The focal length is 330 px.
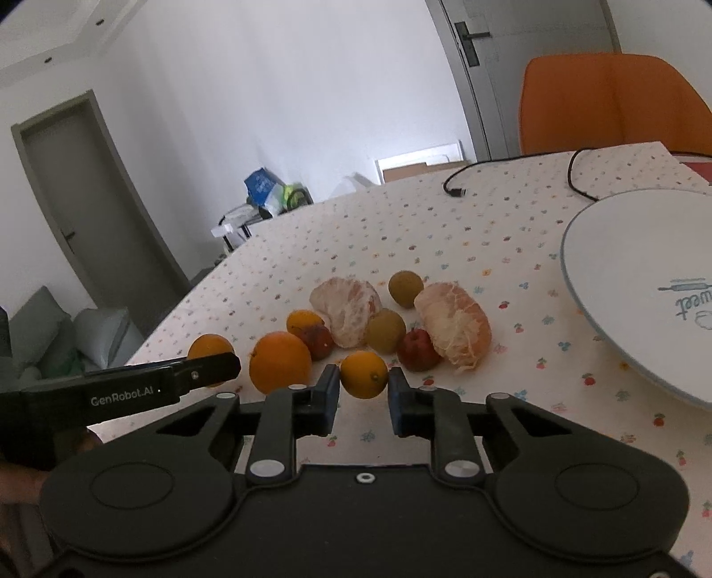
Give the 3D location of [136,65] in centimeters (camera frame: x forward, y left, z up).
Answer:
(155.7, 169.3, 169.1)

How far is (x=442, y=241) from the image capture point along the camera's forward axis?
0.298m

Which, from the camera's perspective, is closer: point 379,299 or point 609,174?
point 379,299

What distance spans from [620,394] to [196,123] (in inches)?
94.60

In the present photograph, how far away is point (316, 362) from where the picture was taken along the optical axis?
8.97 inches

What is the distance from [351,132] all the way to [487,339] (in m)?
1.703

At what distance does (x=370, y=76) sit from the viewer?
1396 millimetres

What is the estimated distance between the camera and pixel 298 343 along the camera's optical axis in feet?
0.668

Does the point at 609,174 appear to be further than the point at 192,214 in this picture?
No

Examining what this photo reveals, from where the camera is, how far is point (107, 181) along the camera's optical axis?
185.9 cm

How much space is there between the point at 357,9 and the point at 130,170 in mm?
2160

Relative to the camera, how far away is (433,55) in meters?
1.246

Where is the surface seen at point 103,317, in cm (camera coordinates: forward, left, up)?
(123.3, 126.4, -11.0)

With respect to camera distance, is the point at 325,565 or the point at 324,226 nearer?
the point at 325,565

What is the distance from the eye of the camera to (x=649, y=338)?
0.130 m

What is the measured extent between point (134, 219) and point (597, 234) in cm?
280.4

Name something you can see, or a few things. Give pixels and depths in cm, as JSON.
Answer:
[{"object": "small orange", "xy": [364, 372], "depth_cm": 12.7}, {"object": "white plate", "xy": [645, 285], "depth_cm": 15.6}]

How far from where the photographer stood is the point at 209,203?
218.3 cm
